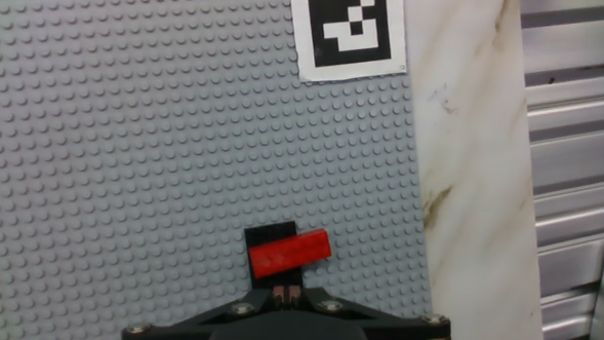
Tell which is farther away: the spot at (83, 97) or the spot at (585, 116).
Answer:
The spot at (585, 116) lies farther out.
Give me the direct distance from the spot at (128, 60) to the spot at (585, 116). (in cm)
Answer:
I get 31.4 cm.
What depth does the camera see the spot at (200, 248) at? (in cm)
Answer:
28.0 cm, roughly.
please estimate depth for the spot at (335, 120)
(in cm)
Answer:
It's roughly 29.2 cm from the lens.
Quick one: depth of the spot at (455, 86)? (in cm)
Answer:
It's 31.1 cm away.
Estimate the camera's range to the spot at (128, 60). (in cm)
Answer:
It's 25.9 cm away.
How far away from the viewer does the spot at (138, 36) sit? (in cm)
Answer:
It's about 26.0 cm away.
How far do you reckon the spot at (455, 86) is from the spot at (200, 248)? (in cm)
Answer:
~19.6 cm
